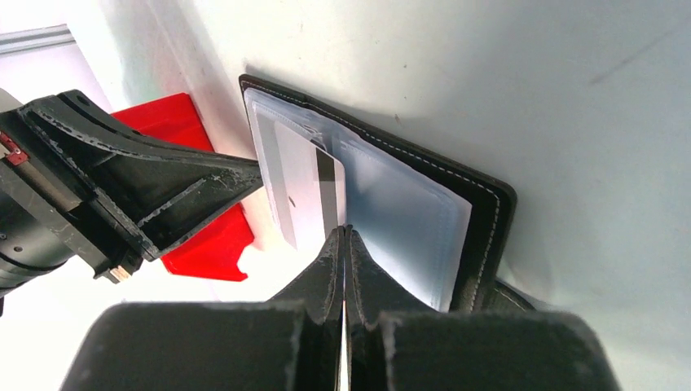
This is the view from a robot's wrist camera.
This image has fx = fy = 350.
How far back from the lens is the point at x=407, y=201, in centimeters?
Maybe 12.7 centimeters.

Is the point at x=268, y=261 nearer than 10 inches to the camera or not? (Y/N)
N

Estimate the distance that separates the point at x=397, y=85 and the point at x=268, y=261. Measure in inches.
That's roughly 10.2 inches.

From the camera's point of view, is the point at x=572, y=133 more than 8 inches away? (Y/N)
N

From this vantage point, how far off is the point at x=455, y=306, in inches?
It's about 5.1 inches away.

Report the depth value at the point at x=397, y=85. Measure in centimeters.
Somewhere near 11.7 centimeters.

